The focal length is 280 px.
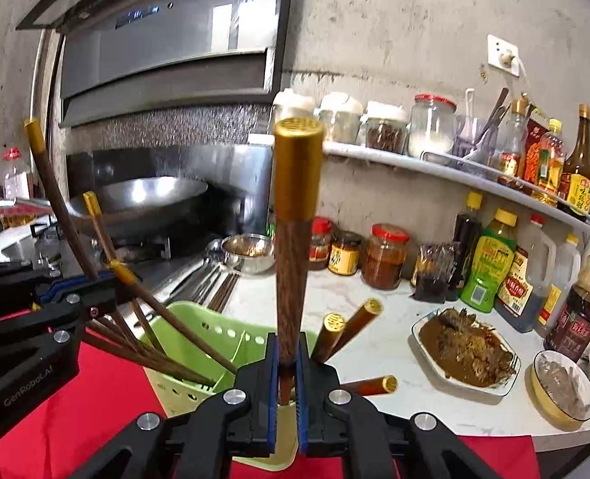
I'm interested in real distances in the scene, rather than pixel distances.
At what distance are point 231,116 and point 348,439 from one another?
708mm

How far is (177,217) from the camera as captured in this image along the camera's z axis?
525 mm

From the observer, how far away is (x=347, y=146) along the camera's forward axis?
0.472 meters

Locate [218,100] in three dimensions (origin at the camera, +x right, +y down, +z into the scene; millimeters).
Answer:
(-178, -342, 595)

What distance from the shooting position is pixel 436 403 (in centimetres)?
30.0

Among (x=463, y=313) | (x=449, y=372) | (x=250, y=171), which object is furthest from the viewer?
(x=250, y=171)

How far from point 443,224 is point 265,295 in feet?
1.427

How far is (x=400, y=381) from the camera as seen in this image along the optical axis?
34.3 centimetres

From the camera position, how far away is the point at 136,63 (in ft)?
1.928

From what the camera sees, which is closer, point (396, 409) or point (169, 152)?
point (396, 409)

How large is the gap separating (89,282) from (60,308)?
27mm

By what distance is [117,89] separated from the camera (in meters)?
0.653

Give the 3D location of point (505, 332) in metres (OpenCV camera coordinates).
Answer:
(0.478, 0.189, 0.465)

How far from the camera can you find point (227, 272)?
0.586 meters

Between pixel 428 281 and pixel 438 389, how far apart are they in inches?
10.79

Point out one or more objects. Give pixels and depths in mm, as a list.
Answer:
- like chopstick [293,253]: 68 mm

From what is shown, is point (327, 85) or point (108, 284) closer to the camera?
point (108, 284)

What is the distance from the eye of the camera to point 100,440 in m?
0.188
